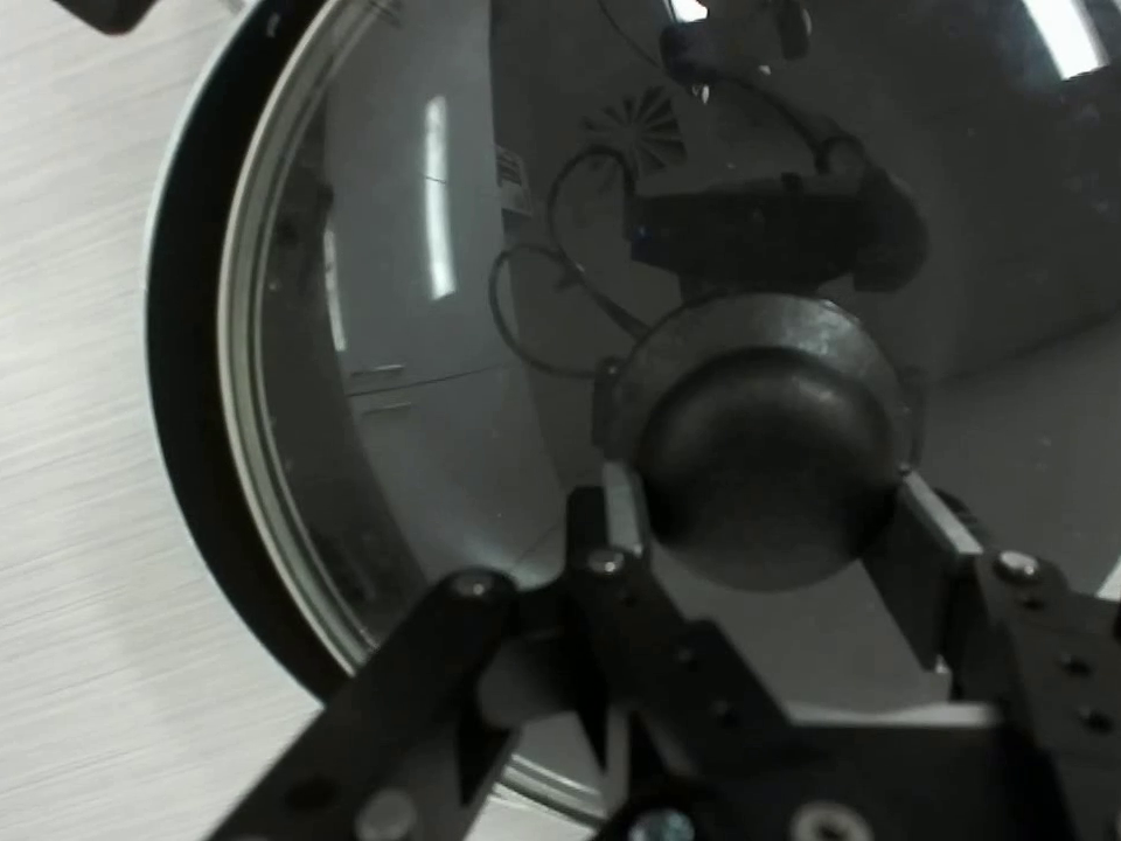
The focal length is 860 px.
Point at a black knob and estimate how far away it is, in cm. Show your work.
Location: (770, 431)
Edges: (689, 308), (842, 566)
Apparent size = sqrt((842 - 689)^2 + (566 - 308)^2) = 300 px
Actual size: about 5.5 cm
Distance = focal length * actual size / apparent size = 860 * 5.5 / 300 = 15.8 cm
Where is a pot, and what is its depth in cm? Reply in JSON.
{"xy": [190, 386], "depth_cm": 19.9}
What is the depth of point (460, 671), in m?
0.102
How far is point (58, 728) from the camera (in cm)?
33.6
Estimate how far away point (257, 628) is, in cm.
21.7
